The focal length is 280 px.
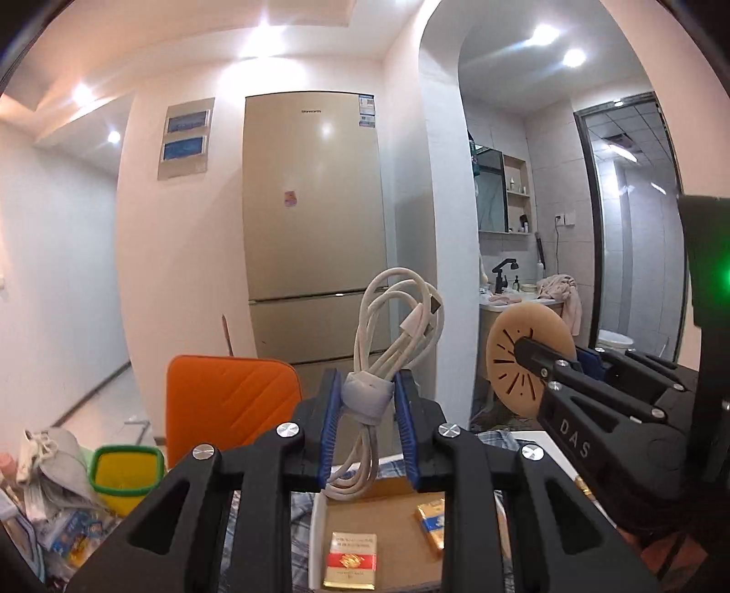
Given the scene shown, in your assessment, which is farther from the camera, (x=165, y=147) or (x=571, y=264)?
(x=571, y=264)

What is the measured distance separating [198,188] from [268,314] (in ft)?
2.976

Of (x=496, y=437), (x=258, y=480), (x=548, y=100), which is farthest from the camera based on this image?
(x=548, y=100)

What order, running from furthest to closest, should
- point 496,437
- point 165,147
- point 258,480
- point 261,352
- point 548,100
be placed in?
point 548,100 → point 165,147 → point 261,352 → point 496,437 → point 258,480

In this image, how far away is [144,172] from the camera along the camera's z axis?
110.8 cm

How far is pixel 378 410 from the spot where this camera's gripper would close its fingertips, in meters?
0.022

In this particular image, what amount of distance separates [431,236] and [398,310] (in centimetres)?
56.8

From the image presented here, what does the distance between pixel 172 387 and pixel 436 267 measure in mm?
1073

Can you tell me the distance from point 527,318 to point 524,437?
0.446 m

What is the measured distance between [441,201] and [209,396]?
1127mm

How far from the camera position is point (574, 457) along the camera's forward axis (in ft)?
0.219

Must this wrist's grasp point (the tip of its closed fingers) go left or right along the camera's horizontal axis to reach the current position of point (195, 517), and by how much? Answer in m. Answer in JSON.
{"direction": "left", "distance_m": 0.036}

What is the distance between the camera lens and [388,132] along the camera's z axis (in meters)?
1.455

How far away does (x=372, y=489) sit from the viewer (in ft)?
1.153

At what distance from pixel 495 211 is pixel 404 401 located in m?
1.941

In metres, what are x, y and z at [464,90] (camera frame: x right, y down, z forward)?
(0.740, -1.569, 1.514)

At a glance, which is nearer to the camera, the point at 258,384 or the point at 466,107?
the point at 258,384

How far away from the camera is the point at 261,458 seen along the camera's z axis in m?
0.061

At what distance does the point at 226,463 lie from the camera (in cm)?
6.3

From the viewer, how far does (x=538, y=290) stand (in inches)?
64.82

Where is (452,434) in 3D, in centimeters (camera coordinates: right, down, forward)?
(2.5, 3.7, 7.1)

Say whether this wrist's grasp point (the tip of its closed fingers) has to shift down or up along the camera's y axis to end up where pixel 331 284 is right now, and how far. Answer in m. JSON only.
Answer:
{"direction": "up", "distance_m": 0.106}

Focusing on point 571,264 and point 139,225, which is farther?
point 571,264

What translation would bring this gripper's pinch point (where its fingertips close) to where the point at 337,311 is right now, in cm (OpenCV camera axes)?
(-9.5, -0.9, 88.0)

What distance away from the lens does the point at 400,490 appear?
0.353 m

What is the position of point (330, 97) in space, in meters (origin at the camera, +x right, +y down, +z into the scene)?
(-0.132, -0.810, 0.876)

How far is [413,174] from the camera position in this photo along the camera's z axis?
49.92 inches
